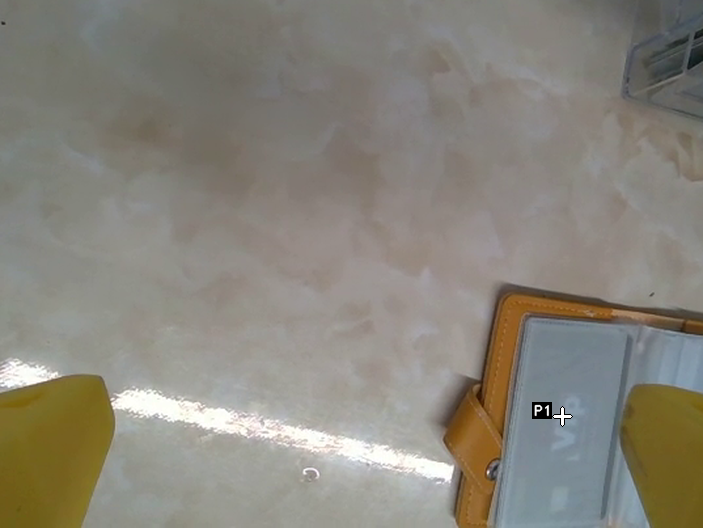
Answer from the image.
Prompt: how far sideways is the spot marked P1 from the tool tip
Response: 0.085 m right.

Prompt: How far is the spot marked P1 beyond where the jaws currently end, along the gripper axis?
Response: 0.093 m.

